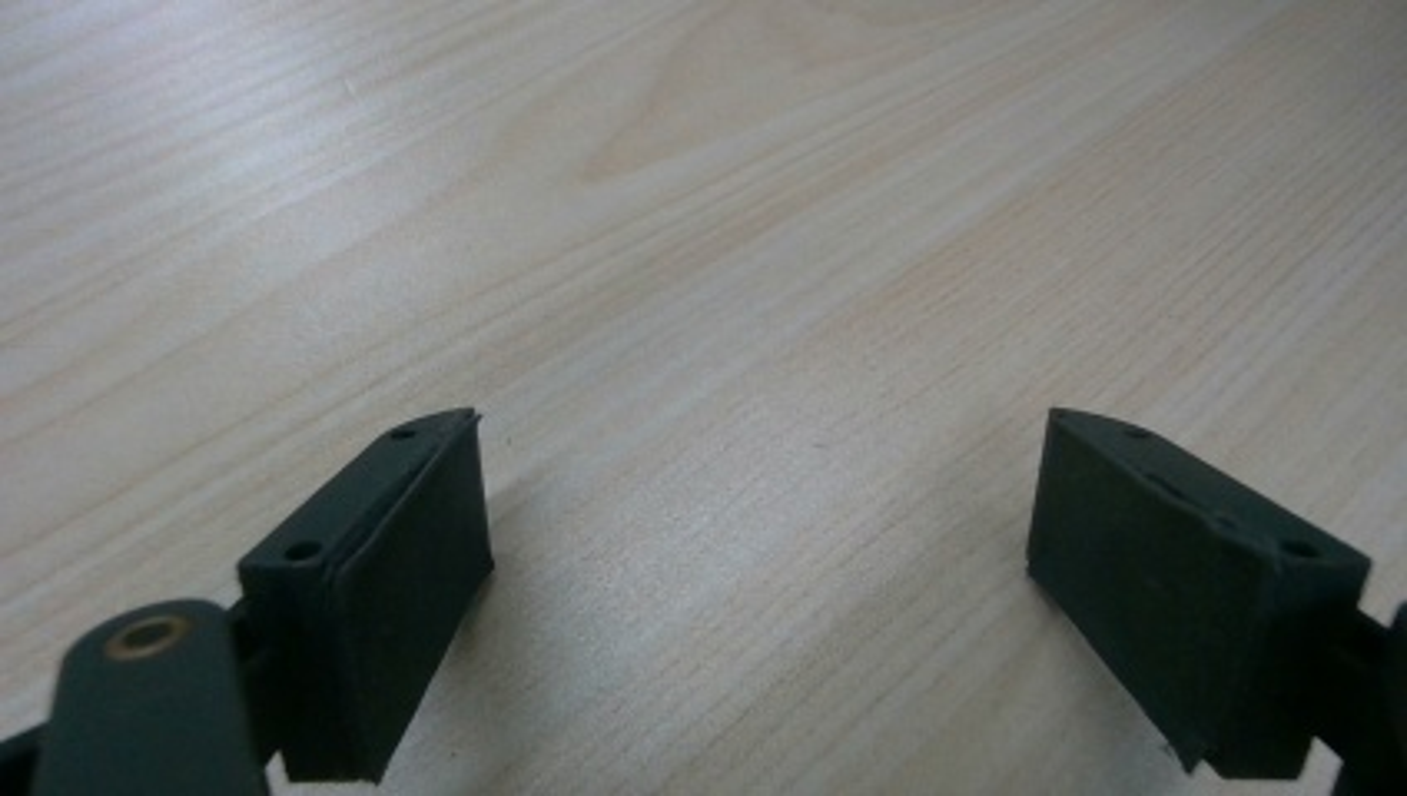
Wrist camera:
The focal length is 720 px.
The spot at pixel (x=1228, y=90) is 0.0cm above the table.
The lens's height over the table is 10.4cm.
